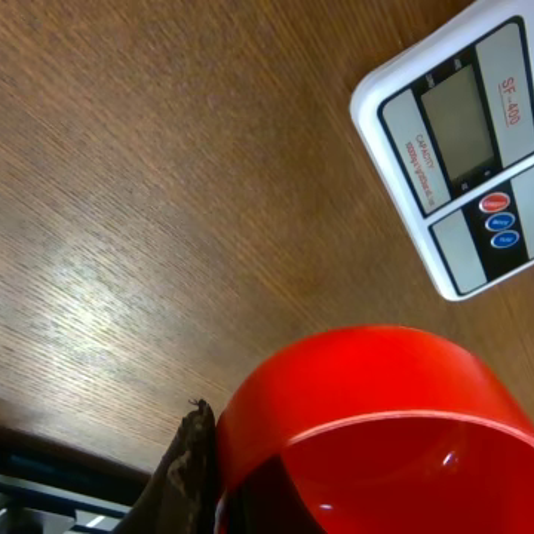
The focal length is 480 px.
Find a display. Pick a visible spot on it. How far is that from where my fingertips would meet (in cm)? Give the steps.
Where the fingertips would meet: at (228, 438), depth ≈ 9.5 cm
Display: at (451, 101), depth ≈ 18.0 cm
Ahead = object depth - fingertip depth = 18.0 - 9.5 = 8.5 cm
Right of the fingertips ≈ 8.3 cm
Down from the fingertips ≈ -9.6 cm
Total distance = sqrt(ahead^2 + right^2 + down^2) = sqrt(8.5^2 + 8.3^2 + (-9.6)^2) = 15.3 cm
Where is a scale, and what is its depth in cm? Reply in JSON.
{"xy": [502, 113], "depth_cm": 18.8}
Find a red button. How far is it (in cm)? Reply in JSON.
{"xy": [494, 202], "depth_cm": 22.2}
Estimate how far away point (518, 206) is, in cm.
22.7
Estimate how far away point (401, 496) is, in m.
0.106
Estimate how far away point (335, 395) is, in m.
0.073
